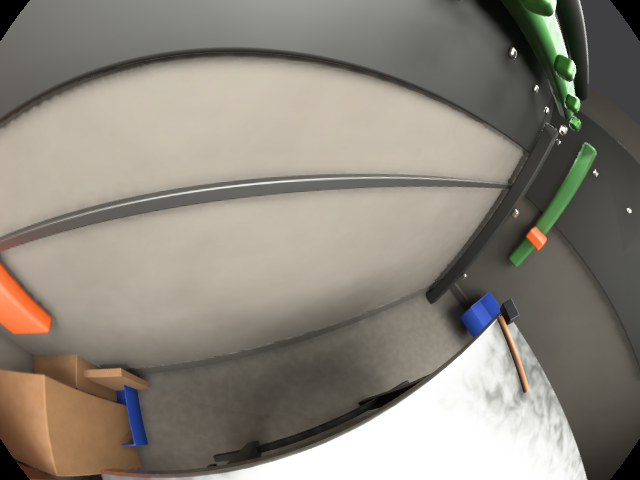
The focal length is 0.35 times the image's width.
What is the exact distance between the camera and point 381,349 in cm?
123.7

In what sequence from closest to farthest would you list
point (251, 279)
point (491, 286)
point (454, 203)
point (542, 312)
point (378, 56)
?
point (378, 56)
point (251, 279)
point (454, 203)
point (542, 312)
point (491, 286)

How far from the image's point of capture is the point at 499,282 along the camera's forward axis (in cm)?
127.5

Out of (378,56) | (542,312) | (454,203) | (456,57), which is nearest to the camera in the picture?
(378,56)

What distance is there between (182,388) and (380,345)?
3.806ft

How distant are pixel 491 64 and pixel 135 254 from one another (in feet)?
3.17

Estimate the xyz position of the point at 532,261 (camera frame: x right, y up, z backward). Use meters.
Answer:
(1.398, -0.141, -1.023)

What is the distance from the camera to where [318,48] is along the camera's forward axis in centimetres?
24.4

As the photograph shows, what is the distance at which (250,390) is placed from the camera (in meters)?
0.94

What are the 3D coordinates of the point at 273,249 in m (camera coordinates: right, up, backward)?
(-0.115, -0.023, -0.553)

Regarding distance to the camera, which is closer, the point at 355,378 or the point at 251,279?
the point at 251,279

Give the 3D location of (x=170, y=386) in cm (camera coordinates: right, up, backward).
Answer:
(-77.3, -75.8, -82.0)

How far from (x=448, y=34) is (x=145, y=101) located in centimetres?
54.4

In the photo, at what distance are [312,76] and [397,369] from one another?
4.673ft

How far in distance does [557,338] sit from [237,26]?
203.0 cm

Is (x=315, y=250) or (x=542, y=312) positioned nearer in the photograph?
(x=315, y=250)

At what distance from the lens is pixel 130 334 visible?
1.791 feet

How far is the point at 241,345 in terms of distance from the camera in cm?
92.8

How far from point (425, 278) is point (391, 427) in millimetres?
1206

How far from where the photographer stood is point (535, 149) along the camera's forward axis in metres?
0.69

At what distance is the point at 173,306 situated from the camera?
0.54 meters

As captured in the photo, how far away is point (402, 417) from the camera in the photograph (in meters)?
0.29

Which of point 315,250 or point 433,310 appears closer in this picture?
point 315,250
